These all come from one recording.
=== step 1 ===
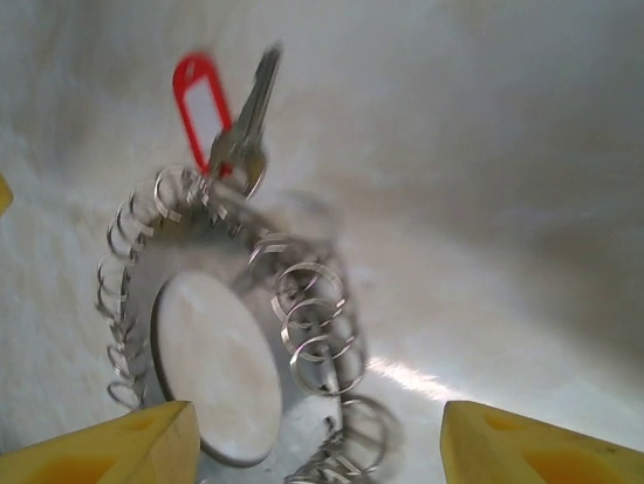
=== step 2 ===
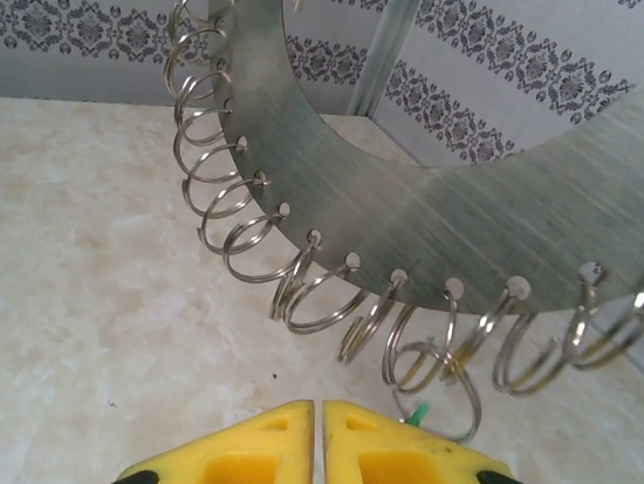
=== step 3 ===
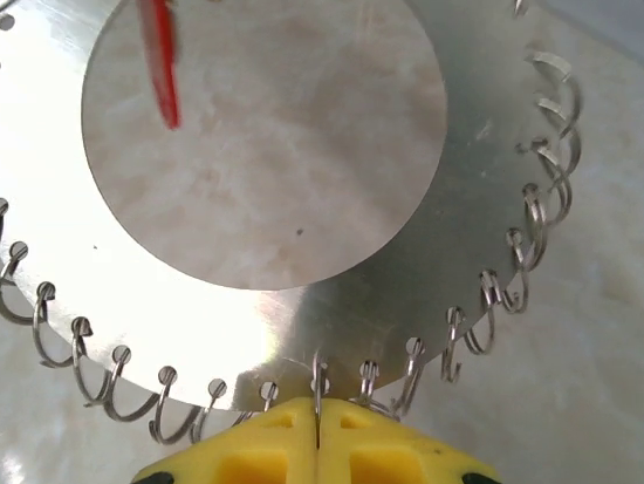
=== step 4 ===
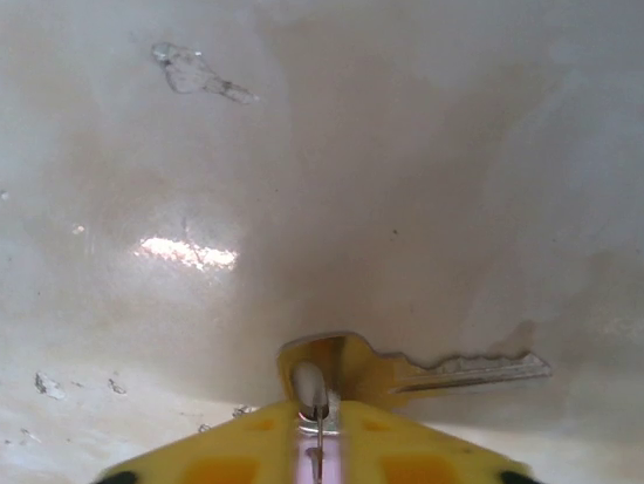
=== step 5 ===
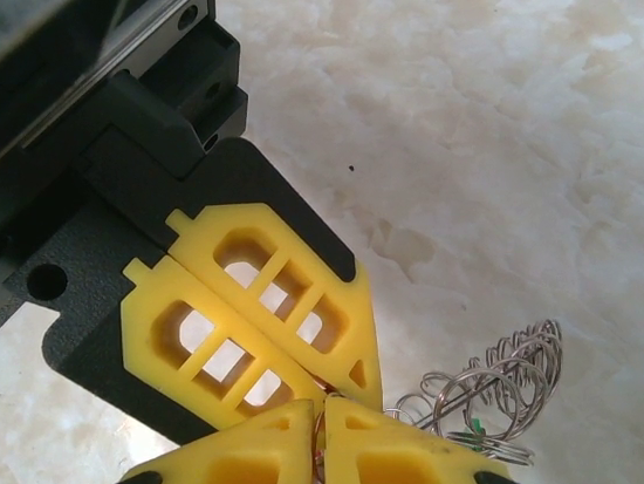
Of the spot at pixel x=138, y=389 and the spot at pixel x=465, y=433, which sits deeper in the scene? The spot at pixel x=465, y=433
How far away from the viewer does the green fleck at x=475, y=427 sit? 225 millimeters
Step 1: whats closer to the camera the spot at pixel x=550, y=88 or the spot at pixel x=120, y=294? The spot at pixel x=550, y=88
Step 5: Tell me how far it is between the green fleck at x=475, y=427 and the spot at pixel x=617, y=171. 171 millimeters
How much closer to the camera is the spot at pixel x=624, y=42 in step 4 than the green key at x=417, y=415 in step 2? 295 millimeters
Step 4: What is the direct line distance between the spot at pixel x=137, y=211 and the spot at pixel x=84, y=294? 23 millimeters
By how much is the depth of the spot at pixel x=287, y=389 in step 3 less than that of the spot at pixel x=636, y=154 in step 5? 174 millimeters
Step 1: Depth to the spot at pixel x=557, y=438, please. 72 millimeters
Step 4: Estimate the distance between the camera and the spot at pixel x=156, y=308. 92 millimeters
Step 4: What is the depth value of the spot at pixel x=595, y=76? 69 millimeters
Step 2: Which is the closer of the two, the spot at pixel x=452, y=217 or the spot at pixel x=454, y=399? The spot at pixel x=452, y=217
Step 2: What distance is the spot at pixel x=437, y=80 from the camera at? 770 millimeters
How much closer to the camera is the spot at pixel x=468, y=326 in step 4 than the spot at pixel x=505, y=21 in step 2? 574 millimeters
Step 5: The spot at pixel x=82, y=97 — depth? 81 millimeters
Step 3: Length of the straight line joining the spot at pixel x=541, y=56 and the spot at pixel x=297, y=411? 96 millimeters
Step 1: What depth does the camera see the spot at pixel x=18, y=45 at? 283 millimeters
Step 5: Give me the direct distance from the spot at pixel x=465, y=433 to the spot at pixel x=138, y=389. 189 millimeters
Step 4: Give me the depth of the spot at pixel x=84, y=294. 92 millimeters
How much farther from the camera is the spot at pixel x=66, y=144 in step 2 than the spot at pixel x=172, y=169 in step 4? 429 millimeters
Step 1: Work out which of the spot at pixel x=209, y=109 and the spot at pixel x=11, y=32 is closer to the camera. The spot at pixel x=209, y=109
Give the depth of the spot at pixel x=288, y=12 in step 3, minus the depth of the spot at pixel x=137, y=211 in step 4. 430 millimeters
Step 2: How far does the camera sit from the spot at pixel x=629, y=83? 541 millimeters
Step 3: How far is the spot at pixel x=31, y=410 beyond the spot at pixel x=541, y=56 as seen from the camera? 143 millimeters
